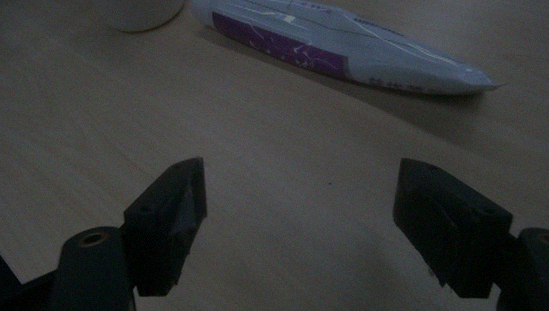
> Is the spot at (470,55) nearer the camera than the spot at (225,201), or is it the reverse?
The spot at (225,201)
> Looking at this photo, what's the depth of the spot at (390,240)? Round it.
12 centimeters
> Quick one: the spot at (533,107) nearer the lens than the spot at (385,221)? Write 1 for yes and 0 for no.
0
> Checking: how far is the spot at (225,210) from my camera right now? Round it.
14 centimeters
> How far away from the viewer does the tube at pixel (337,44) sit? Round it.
16 centimeters
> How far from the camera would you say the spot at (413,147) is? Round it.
15 centimeters
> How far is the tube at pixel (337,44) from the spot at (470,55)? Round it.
9 centimeters
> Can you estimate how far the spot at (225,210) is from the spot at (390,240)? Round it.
8 centimeters
